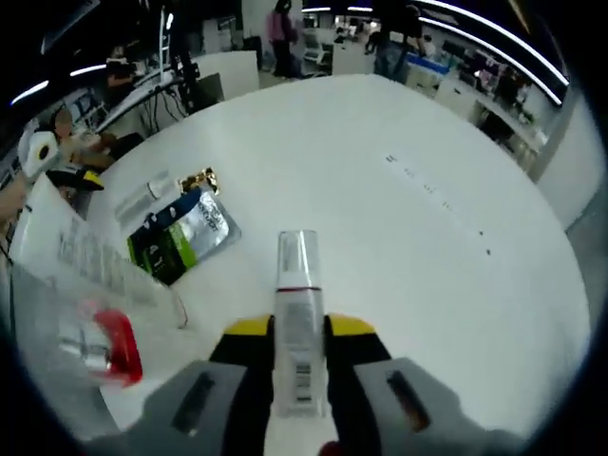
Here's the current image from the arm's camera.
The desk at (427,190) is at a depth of 26.2 cm.
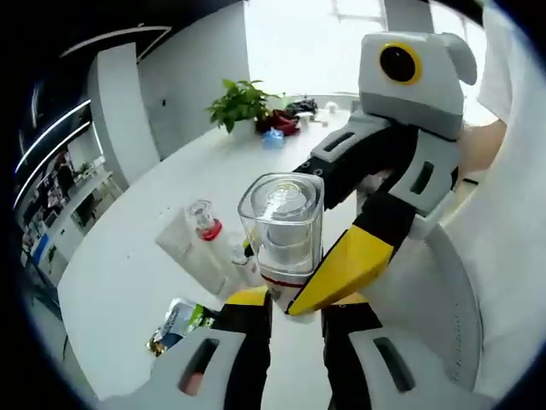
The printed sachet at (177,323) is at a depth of 24.1 cm.
